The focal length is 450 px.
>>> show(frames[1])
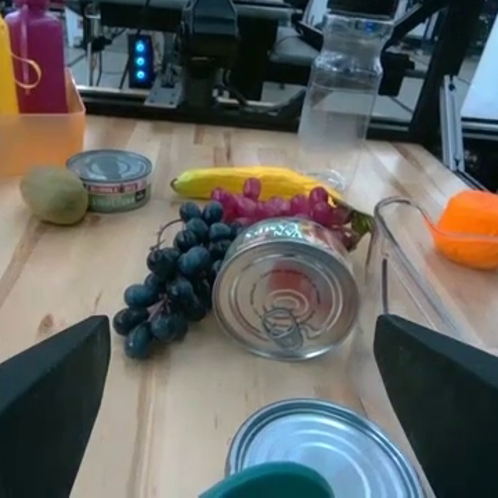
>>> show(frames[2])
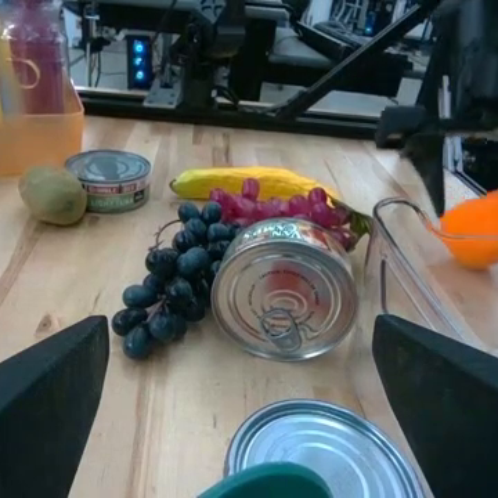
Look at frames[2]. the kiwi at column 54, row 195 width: 0.056 m
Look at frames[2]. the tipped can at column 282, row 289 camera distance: 0.249 m
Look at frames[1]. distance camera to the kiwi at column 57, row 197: 0.380 m
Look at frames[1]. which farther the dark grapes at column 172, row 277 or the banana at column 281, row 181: the banana
